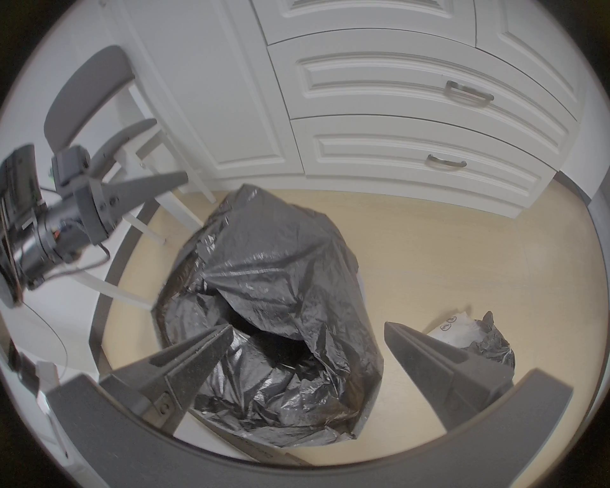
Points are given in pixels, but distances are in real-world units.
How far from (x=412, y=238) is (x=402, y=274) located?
11.5 cm

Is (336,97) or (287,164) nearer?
(336,97)

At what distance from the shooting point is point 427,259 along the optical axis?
372 mm

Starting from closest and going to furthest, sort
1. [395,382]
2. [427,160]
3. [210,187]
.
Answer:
[395,382] < [427,160] < [210,187]

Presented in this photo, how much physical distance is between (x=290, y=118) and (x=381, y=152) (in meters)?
0.242

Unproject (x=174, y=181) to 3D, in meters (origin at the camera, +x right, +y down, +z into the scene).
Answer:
(-0.104, -0.050, 0.105)

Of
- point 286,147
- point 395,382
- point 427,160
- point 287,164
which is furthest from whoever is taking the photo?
point 287,164

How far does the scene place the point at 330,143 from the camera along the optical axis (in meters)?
0.384

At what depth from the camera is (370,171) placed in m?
0.424

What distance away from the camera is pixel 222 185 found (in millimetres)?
663

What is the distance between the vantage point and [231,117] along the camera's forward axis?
360 mm

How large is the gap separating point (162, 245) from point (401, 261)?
97.5 cm

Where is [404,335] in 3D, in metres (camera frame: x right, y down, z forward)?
(0.052, 0.047, 0.070)

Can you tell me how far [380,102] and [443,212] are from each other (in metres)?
0.377

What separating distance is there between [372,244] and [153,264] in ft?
3.028

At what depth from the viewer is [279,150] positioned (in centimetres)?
44.0

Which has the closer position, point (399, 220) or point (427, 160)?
point (427, 160)

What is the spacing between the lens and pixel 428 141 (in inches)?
11.38

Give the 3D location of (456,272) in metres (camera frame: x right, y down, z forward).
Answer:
(0.398, 0.073, 0.335)

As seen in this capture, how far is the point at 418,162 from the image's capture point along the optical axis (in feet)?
1.133

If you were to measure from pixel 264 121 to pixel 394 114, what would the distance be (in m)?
0.315

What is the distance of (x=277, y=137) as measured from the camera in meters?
0.401

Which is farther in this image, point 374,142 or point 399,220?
point 399,220
